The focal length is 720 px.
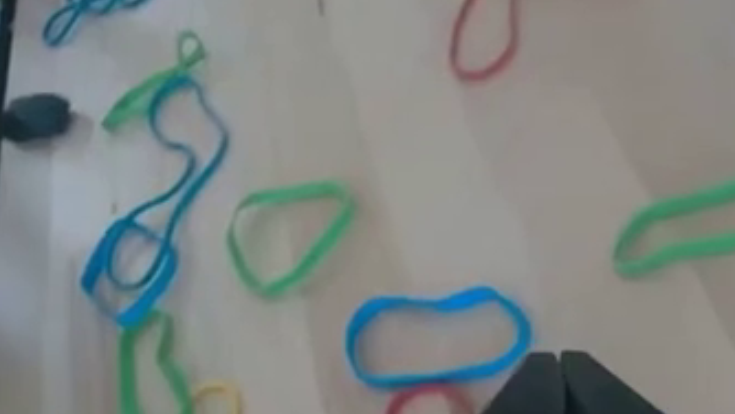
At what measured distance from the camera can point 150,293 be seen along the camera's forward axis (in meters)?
0.338

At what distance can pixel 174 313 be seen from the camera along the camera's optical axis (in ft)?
1.082

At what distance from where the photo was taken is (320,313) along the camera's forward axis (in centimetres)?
28.8

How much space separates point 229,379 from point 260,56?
0.601ft

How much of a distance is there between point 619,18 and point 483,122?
7.1cm

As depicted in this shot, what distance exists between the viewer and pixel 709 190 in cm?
23.0

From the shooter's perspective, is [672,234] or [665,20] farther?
[665,20]

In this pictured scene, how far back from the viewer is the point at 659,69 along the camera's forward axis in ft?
0.878

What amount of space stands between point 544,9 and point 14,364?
300 millimetres

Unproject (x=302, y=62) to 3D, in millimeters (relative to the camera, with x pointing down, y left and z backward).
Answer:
(-72, 31, -381)

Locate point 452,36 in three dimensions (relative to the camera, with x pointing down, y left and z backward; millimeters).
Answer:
(-78, -40, -336)

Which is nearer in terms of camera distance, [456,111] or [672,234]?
[672,234]

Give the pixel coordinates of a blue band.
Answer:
[436, 335]

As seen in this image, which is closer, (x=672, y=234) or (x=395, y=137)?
(x=672, y=234)

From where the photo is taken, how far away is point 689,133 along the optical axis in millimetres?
246

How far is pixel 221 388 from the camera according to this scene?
0.293m

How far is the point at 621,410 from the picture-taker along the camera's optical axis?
7.8cm

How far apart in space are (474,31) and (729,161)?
139 mm
